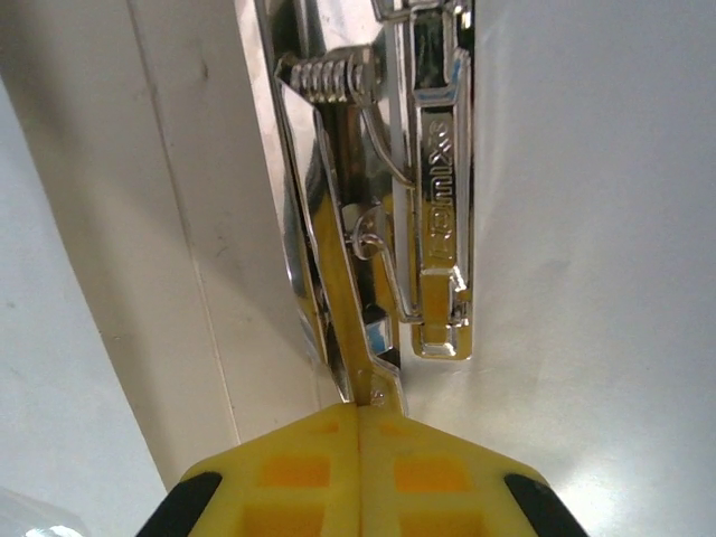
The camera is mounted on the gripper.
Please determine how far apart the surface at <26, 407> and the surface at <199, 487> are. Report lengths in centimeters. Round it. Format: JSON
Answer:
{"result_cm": 7}
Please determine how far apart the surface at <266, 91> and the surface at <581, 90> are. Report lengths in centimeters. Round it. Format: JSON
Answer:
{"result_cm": 5}
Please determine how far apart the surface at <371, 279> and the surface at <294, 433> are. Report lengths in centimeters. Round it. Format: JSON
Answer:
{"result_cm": 3}
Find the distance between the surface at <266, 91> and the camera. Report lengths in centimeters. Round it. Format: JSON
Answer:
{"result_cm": 6}
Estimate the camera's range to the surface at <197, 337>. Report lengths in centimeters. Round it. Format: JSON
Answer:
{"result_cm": 9}
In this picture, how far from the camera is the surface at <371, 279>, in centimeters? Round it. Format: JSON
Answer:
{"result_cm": 8}
